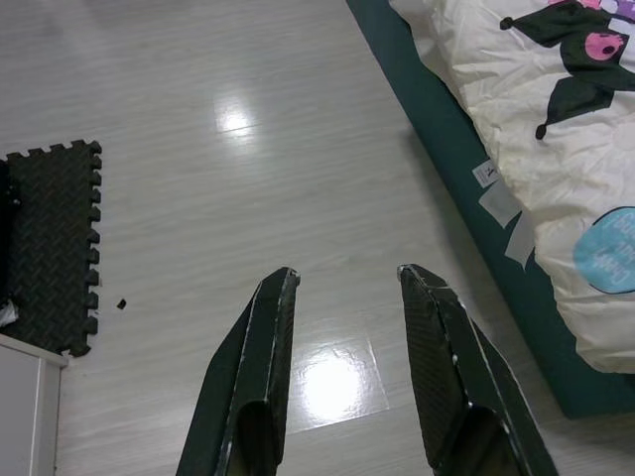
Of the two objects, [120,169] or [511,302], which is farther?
[120,169]

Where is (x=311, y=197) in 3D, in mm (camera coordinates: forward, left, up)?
(937, 24, 95)

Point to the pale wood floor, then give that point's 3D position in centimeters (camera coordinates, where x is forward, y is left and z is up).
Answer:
[248, 179], at (96.7, 17.3, 14.1)

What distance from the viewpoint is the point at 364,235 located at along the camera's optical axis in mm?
901

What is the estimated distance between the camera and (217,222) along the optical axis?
91.6 cm

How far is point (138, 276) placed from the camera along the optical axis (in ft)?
2.892

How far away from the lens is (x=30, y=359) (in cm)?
73.3

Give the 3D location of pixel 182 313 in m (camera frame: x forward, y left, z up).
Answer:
(0.843, 0.289, -0.155)

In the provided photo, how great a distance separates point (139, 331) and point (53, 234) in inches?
13.35

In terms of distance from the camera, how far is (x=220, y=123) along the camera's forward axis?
1066mm

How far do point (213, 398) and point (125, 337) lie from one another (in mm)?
869

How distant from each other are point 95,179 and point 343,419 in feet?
2.674

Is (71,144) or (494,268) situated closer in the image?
(494,268)

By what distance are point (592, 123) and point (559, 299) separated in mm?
204

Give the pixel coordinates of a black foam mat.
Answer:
(49, 248)

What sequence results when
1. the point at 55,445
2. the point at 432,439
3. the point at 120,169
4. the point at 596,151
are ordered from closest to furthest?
the point at 432,439 < the point at 596,151 < the point at 55,445 < the point at 120,169

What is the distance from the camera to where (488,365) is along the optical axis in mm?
72

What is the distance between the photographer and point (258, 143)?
1.023 metres

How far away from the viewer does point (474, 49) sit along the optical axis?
56.1 centimetres
